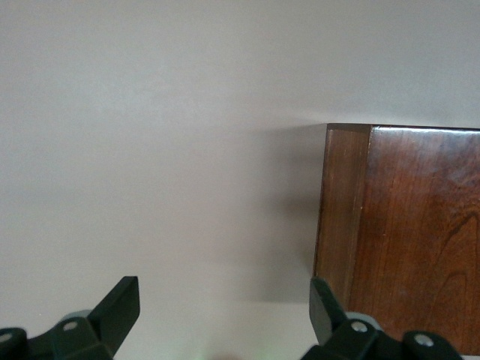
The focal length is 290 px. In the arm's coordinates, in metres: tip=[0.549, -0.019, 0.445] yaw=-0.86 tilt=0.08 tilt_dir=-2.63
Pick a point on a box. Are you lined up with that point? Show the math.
Box: at (412, 225)
Going straight down, the gripper lands at: (241, 176)
Offset right in the image ≈ 0.244 m
Offset up in the image ≈ -0.043 m
Image right, in the arm's axes = (cos(yaw), sin(yaw)) = (cos(-0.86), sin(-0.86)) = (0.652, -0.758)
Image up, in the arm's axes = (-sin(yaw), cos(yaw)) = (0.758, 0.652)
Move = offset right * image right + offset up * image up = 0.244 * (0.652, -0.758) + (-0.043) * (0.758, 0.652) = (0.126, -0.213) m
New position = tip + move = (0.549, -0.019) + (0.126, -0.213) = (0.675, -0.232) m
Length of the move = sqrt(0.126^2 + (-0.213)^2) = 0.247 m
Lined up (within 0.02 m)? 0.247 >= 0.02, so no
